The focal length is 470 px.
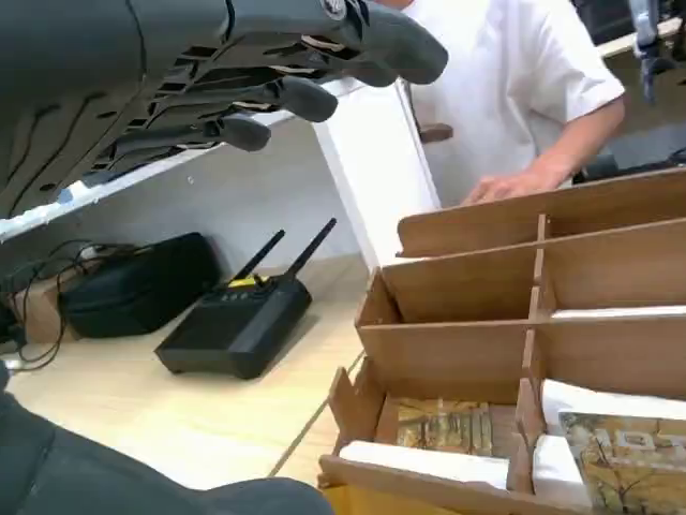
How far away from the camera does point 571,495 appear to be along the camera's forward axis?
18.9cm

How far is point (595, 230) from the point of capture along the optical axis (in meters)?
0.266

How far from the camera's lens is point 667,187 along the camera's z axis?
0.240m

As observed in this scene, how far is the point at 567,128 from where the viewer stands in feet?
2.530

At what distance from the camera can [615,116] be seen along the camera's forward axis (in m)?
0.759

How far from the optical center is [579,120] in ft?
2.496

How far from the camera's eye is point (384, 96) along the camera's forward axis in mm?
585
